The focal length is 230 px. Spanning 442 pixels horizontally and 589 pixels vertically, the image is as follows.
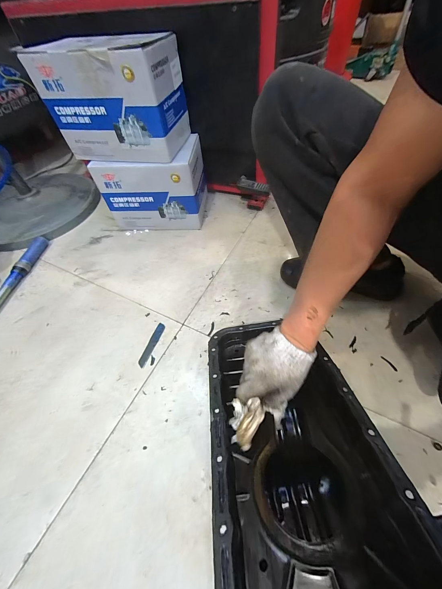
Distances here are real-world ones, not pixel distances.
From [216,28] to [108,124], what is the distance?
12.91 inches

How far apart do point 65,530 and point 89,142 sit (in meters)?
0.751

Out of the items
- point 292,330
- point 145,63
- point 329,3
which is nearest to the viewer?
point 292,330

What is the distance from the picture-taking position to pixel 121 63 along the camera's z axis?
407mm

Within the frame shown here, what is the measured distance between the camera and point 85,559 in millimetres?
378

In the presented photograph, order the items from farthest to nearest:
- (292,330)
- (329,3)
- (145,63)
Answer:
(329,3), (145,63), (292,330)

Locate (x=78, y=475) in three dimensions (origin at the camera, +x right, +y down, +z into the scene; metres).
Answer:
(-0.231, 0.288, 0.430)

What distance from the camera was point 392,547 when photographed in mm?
254

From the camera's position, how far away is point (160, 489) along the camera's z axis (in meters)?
0.409

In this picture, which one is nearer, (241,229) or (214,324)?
(214,324)

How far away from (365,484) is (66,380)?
539 mm

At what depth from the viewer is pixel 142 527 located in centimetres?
38.7

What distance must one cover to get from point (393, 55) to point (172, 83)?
85.60 inches

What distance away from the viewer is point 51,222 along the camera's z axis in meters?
0.774

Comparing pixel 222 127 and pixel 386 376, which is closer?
pixel 386 376

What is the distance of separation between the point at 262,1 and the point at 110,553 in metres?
1.000

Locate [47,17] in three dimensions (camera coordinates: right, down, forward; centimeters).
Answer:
(-46.5, -74.7, 56.2)

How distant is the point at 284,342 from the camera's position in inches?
14.63

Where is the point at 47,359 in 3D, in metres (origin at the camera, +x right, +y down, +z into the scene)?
(-0.380, 0.136, 0.551)

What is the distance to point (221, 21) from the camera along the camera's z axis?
0.451m

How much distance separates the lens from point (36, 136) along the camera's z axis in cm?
124.4

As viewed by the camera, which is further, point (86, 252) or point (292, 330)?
point (86, 252)

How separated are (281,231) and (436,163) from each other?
503 mm
